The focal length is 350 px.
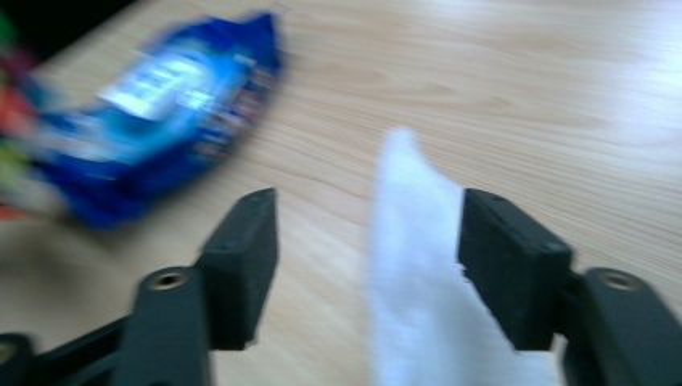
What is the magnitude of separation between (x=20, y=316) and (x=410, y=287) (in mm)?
231

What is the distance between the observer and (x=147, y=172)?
201 mm

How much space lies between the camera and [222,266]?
0.218 ft

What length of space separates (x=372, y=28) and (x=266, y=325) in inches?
9.74

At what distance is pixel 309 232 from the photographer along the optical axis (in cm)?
18.9

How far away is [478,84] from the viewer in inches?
8.74

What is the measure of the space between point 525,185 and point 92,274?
25.2 centimetres

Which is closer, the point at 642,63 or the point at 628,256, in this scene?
the point at 628,256

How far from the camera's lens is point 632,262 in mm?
140

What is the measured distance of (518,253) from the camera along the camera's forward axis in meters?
0.07

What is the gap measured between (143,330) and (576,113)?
22.0cm

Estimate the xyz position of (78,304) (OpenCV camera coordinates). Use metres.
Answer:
(-0.152, 0.065, 0.202)

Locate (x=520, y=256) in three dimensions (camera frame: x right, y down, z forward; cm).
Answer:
(3.7, 1.3, 7.1)

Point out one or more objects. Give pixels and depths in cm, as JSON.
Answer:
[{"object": "packet", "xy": [163, 105], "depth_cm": 24.0}, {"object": "wipe", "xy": [427, 274], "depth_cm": 15.8}]

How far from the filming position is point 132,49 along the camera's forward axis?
1.313 feet

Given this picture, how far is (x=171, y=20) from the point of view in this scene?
42.2cm

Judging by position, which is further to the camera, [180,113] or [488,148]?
[180,113]
